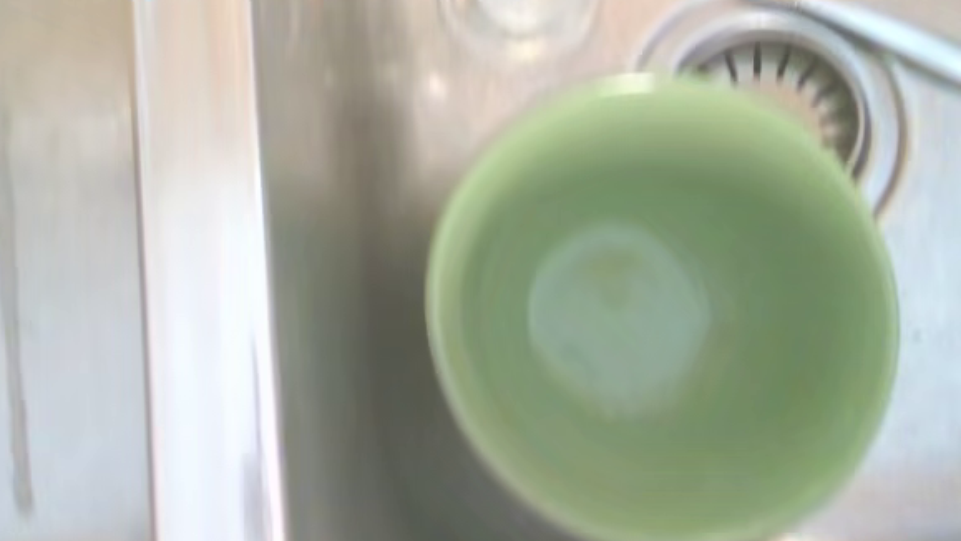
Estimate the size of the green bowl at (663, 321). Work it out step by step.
Actual size ≈ 16.1 cm
Edge pixels: (529, 114), (798, 518)
Apparent size = sqrt((798 - 529)^2 + (518 - 114)^2) = 485 px
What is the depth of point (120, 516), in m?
0.413
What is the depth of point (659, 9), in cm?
43.2
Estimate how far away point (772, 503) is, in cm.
33.8
